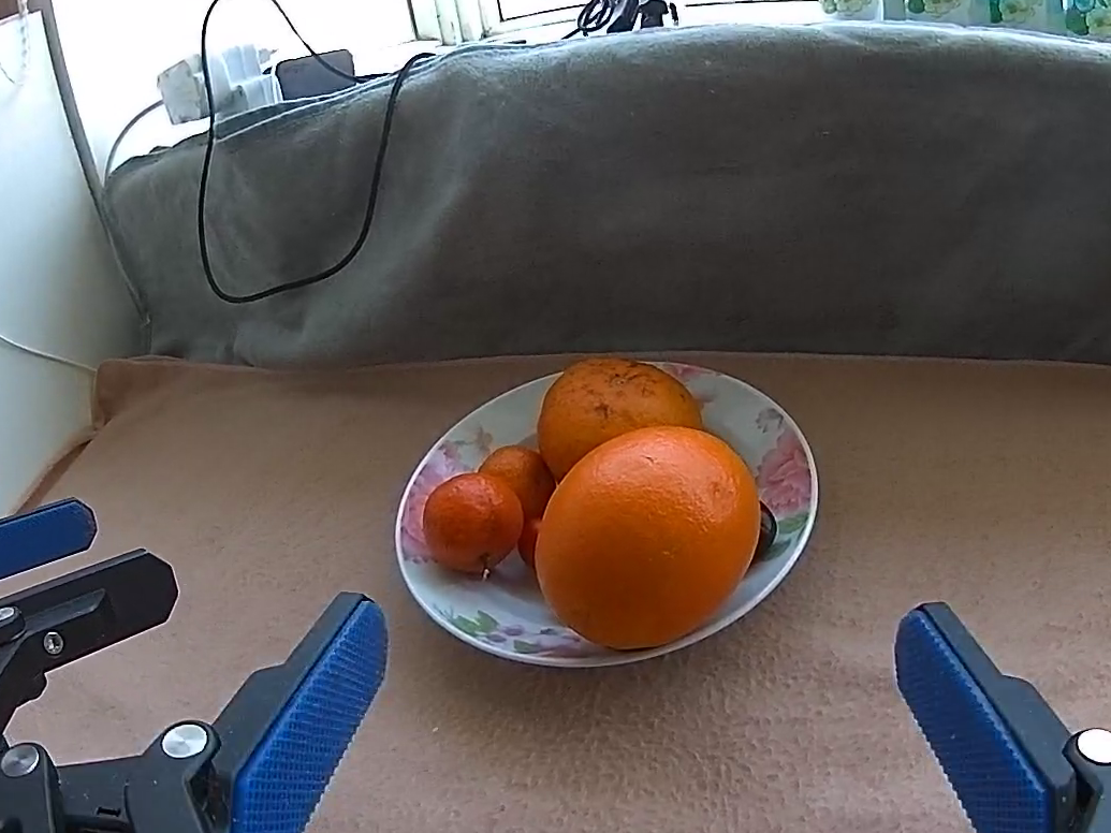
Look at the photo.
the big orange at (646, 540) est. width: 7.6 centimeters
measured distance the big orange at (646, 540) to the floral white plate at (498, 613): 8.9 centimeters
